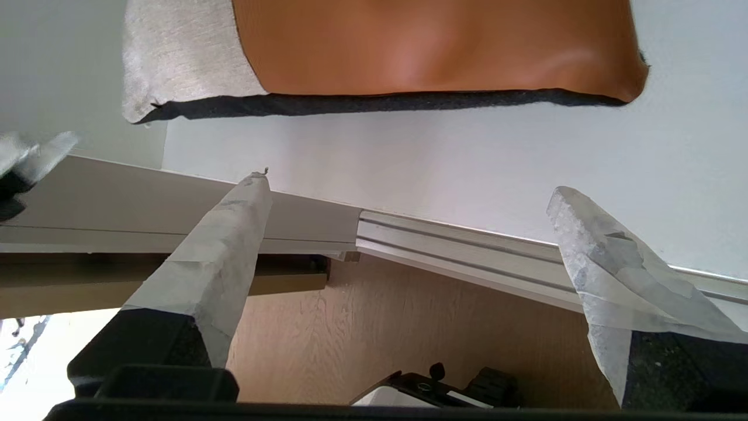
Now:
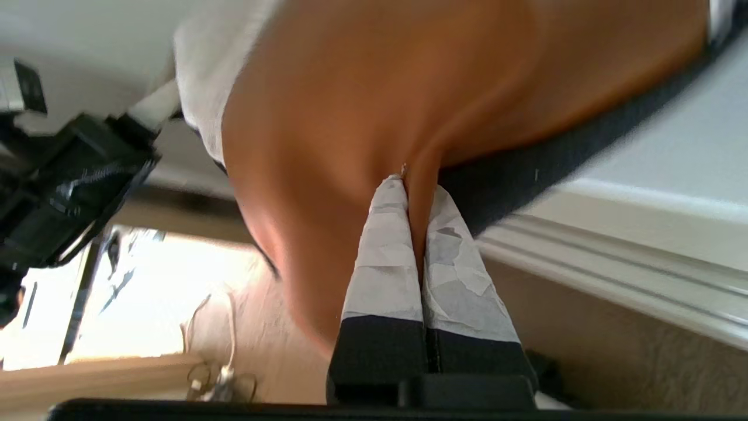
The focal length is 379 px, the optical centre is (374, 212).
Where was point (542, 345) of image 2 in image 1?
[497, 356]
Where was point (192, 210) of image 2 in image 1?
[64, 273]
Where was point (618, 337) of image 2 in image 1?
[571, 338]
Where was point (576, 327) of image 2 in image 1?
[529, 333]
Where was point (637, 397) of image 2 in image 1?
[597, 397]
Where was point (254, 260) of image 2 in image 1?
hidden
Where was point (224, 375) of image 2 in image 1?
out of view
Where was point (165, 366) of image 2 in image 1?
out of view
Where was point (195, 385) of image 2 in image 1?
out of view
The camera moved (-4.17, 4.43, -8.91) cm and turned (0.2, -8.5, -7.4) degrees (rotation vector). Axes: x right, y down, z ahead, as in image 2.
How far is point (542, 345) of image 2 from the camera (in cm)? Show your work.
Match in image 1: (497, 356)
Lens distortion: small
With the camera's turn undone = (497, 356) rotated by (-0.2, 8.5, 7.4) degrees = (541, 385)
Parallax in y = 385 - 345 = 40 px
Pixels from centre = 385 - 212 = 173 px
Depth = (focal length × move down - pixels from centre × move ahead) / parallax = (379 × 4.43 - 173 × (-8.91)) / 40 = (1678.97 - (-1541.43)) / 40 = 3220.4 / 40 = 80.5 cm
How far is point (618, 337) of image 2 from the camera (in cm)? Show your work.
Match in image 1: (571, 338)
Lens distortion: small
With the camera's turn undone = (571, 338) rotated by (-0.2, 8.5, 7.4) degrees = (629, 382)
Parallax in y = 382 - 337 = 45 px
Pixels from centre = 382 - 212 = 170 px
Depth = (focal length × move down - pixels from centre × move ahead) / parallax = (379 × 4.43 - 170 × (-8.91)) / 45 = (1678.97 - (-1514.7)) / 45 = 3193.67 / 45 = 71.0 cm
